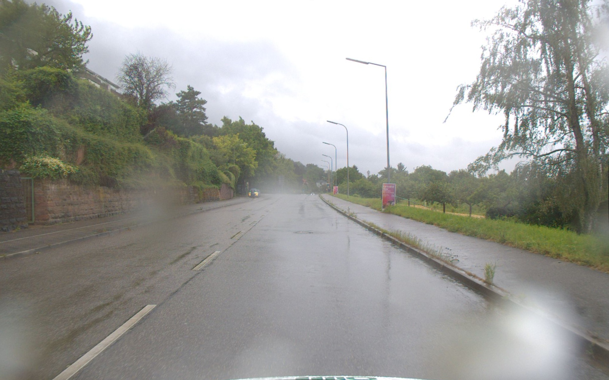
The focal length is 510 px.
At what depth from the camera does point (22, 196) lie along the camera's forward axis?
1741 centimetres

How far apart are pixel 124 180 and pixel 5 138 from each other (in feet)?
31.0

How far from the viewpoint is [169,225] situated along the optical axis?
21.7m

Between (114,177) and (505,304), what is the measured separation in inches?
981

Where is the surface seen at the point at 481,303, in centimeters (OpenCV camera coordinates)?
(235, 153, 701)

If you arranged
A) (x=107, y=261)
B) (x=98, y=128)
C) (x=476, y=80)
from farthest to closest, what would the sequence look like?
1. (x=98, y=128)
2. (x=476, y=80)
3. (x=107, y=261)

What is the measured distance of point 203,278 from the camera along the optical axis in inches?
351

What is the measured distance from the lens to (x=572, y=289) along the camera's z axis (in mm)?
7319

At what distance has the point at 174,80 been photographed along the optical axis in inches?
1515

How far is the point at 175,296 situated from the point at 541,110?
20.1 metres

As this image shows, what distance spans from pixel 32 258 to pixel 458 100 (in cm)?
1888

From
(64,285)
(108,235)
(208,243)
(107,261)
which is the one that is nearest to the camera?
(64,285)

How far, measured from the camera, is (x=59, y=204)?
19990mm

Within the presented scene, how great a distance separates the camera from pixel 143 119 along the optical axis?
35.5 m

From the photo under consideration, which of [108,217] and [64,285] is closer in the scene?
[64,285]

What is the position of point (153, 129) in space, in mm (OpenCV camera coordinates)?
(-11518, -4033, 37844)

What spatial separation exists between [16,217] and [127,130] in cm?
1583

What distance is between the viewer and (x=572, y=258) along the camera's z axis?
9.74 m

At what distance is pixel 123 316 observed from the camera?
6196 mm

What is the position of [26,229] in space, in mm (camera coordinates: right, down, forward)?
(-9540, 1360, 17263)

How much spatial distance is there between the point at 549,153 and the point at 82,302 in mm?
21333

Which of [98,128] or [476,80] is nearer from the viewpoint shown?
[476,80]

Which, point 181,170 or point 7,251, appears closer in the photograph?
point 7,251
